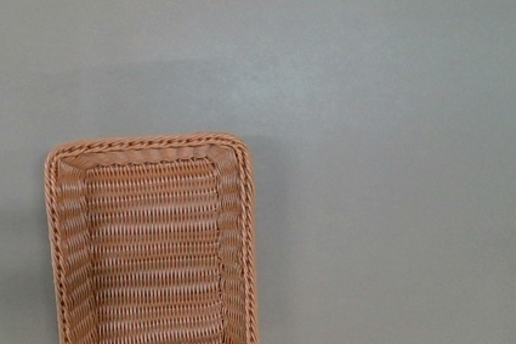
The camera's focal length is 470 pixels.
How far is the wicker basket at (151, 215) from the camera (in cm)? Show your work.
Real size ≈ 24.1 cm
Edges: (55, 278), (254, 266)
Size in pixels = √((254 - 55)² + (278 - 266)²) = 199 px
Depth = focal length × real size / size in pixels = 470 × 24.1 / 199 = 56.9 cm
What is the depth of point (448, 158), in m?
0.61
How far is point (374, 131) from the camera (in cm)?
60.4
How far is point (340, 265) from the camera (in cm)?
62.8
